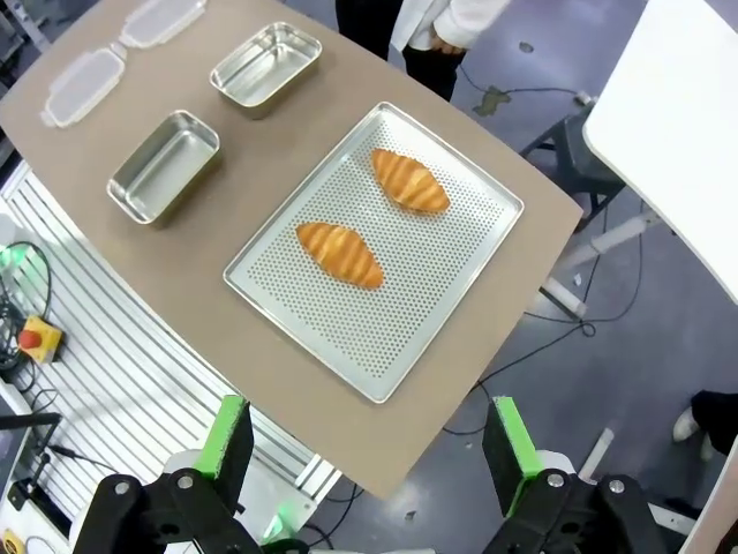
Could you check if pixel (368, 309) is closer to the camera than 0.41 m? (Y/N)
N
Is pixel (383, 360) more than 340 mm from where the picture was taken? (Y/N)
Y
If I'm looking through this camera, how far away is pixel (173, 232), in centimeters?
Around 62.2 cm.
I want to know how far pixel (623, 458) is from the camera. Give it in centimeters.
That's 148.3 cm.
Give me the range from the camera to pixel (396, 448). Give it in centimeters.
58.7 cm from the camera.
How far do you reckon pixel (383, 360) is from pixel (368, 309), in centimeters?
~7.9 cm
